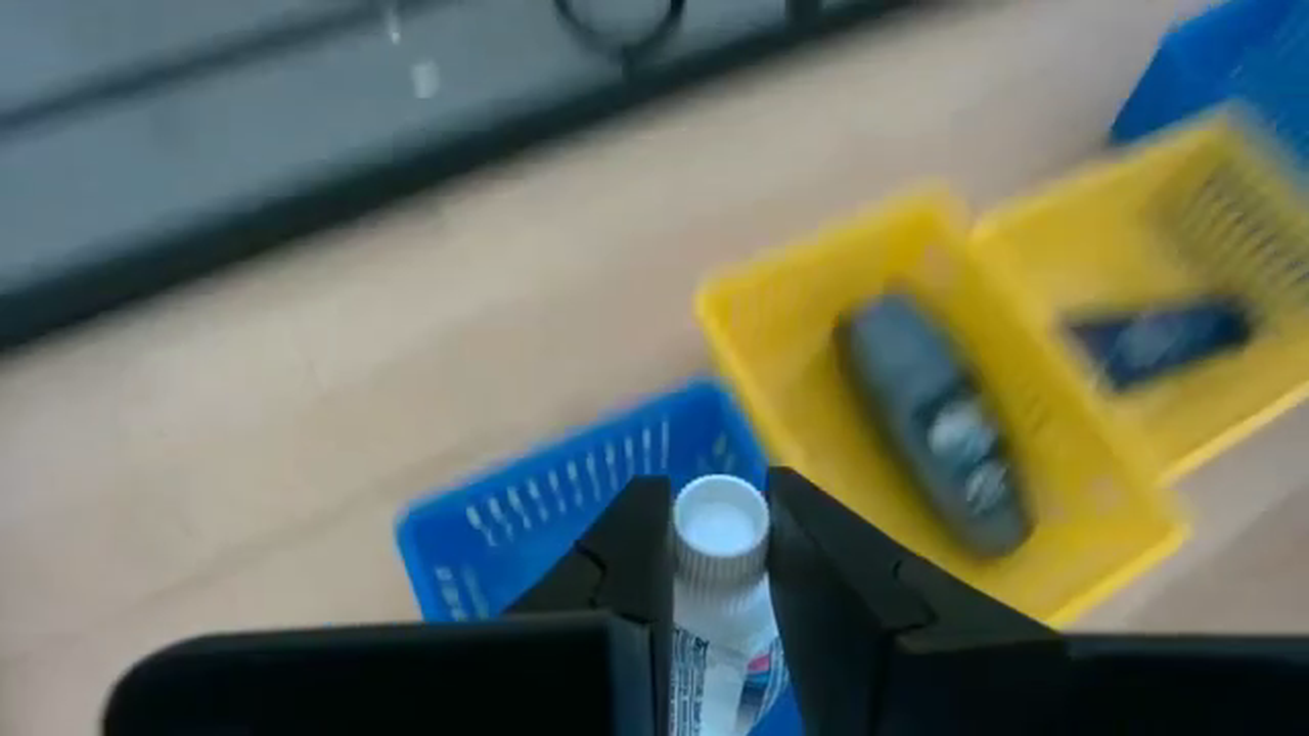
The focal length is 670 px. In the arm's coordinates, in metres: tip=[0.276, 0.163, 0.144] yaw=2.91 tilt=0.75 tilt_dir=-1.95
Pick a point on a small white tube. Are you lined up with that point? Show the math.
Small white tube: at (720, 583)
Where the gripper would land if lowered straight down: (721, 491)
Gap right in the image ≈ -0.003 m
Gap up in the image ≈ -0.016 m
Image right, in the arm's axes = (cos(yaw), sin(yaw)) = (cos(2.91), sin(2.91)) = (-0.973, 0.230)
Image up, in the arm's axes = (-sin(yaw), cos(yaw)) = (-0.230, -0.973)
Move = gap right × image right + gap up × image up = -0.003 × (-0.973, 0.230) + (-0.016) × (-0.230, -0.973) = (0.007, 0.015) m
New position = tip + move = (0.276, 0.163) + (0.007, 0.015) = (0.283, 0.178) m
Length of the move = √(0.007² + 0.015²) = 0.017 m
Lined up (within 0.02 m)? 0.017 < 0.02, so yes
